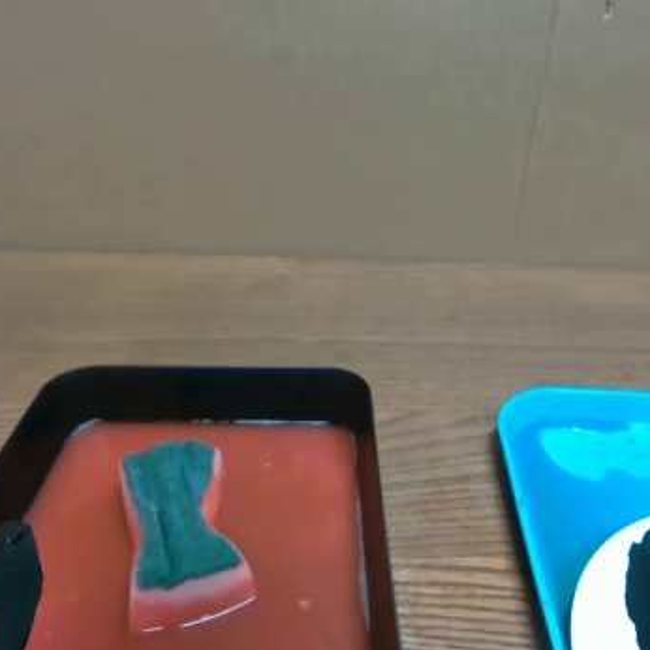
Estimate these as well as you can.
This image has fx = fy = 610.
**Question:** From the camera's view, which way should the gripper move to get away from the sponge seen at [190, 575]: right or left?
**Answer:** right

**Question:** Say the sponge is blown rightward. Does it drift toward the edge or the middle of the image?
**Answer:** the middle

